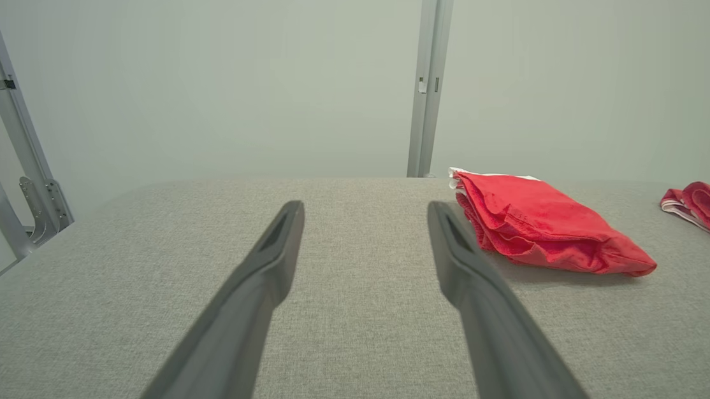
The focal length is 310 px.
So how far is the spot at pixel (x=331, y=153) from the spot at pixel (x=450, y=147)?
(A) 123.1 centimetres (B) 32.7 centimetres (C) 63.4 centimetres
(B) 32.7 centimetres
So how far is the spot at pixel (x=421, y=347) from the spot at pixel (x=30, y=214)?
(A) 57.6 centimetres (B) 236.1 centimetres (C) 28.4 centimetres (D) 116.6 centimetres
(D) 116.6 centimetres
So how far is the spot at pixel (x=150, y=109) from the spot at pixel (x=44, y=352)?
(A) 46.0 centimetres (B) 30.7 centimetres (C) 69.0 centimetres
(C) 69.0 centimetres
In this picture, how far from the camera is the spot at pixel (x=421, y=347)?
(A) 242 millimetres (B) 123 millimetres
(A) 242 millimetres
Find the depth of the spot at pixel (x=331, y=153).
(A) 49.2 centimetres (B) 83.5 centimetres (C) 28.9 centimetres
(B) 83.5 centimetres
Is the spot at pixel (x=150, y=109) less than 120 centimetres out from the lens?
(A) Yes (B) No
(A) Yes
